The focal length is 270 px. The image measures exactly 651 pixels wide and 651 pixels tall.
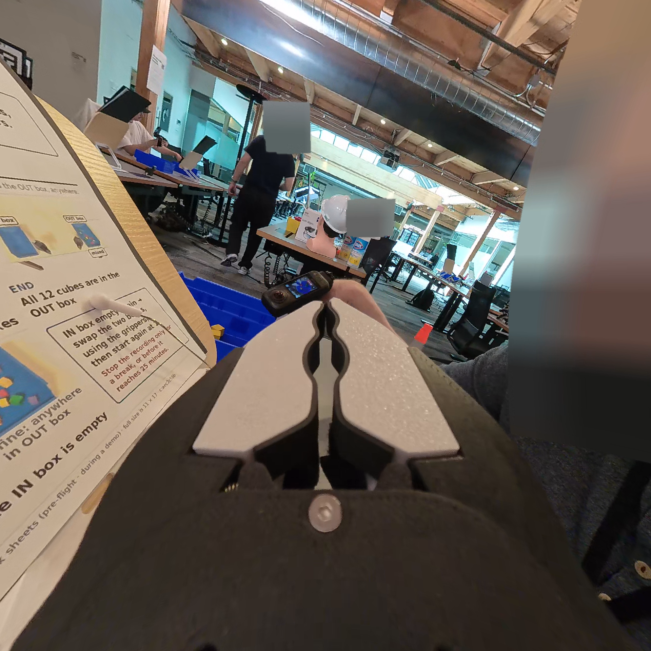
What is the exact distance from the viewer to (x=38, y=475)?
114 mm

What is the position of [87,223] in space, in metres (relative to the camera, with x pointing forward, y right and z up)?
(0.185, -0.161, 0.069)

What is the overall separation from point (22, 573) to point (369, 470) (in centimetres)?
13.6

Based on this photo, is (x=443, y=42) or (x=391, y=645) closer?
(x=391, y=645)

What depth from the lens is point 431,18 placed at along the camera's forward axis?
9.901 feet

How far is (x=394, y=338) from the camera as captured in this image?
99 mm

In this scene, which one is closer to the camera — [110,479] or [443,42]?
[110,479]

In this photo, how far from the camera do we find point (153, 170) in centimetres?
247.6

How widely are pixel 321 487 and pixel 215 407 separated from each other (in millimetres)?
352

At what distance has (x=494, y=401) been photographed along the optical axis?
401 mm

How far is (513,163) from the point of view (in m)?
3.830

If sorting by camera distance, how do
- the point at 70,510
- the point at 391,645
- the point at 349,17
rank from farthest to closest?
the point at 349,17 > the point at 70,510 > the point at 391,645

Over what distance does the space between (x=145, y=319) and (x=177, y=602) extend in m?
0.202

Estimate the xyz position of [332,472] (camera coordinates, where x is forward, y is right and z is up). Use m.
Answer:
(0.372, 0.009, -0.201)

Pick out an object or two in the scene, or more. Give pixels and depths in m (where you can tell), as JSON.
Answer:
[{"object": "yellow cube", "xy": [217, 331]}, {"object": "wooden board", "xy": [121, 178]}, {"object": "blue box", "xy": [229, 310], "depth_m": 0.596}]

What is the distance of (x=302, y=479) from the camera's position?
35.4 centimetres

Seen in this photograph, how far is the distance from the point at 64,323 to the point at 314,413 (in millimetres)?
161

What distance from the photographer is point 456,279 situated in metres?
4.715
